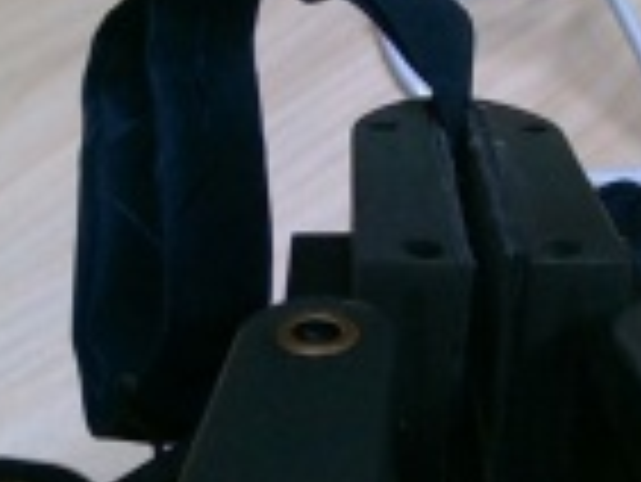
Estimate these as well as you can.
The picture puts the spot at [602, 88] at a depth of 320 mm.
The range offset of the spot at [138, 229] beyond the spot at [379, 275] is 36 mm.
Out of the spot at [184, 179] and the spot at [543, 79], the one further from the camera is the spot at [543, 79].
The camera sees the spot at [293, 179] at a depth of 296 mm.
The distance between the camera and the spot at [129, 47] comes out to 125 mm.
